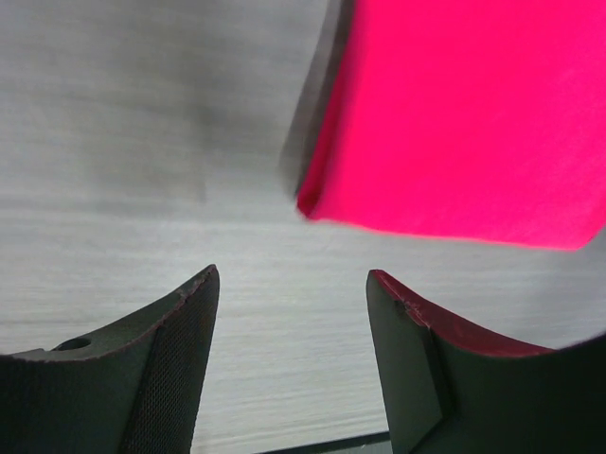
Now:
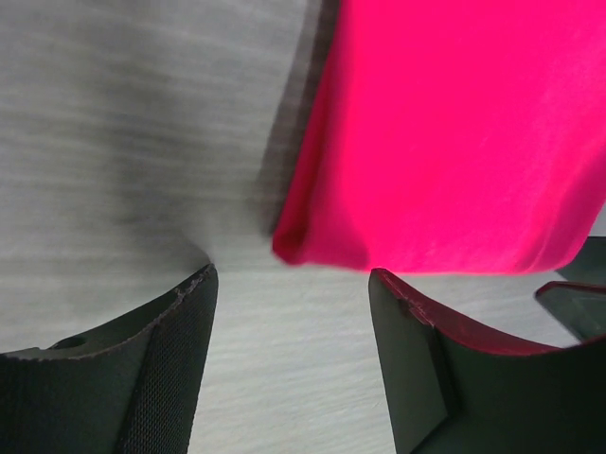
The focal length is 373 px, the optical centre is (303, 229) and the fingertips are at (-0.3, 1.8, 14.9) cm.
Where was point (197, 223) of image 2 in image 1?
[232, 181]
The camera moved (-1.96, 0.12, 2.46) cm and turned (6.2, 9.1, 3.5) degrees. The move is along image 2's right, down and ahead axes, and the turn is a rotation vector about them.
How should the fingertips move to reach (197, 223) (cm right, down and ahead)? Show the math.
Match in image 1: (232, 181)
Lens distortion: small
With the camera's turn undone = (232, 181) rotated by (-6.2, -9.1, -3.5) degrees = (167, 227)
Disparity in x = 167 - 197 = -30 px
Pixels from centre = 167 - 303 = -136 px
Depth = (focal length * move right - pixels from centre * move ahead) / disparity = (373 * (-1.96) - (-136) * 2.46) / (-30) = (-731.08 - (-334.56)) / (-30) = -396.52 / (-30) = 13.2 cm
Right of the camera = (x - centre x) * depth / focal length = (197 - 303) * 13.2 / 373 = -3.8 cm
Down from the camera = (y - centre y) * depth / focal length = (223 - 229) * 13.2 / 373 = -0.2 cm
From the fingertips = (right, down, depth) - fingertips = (-3.8, -0.2, 13.2) - (-0.3, 1.8, 14.9) = (-3.5, -2.0, -1.7) cm
Between the fingers? no
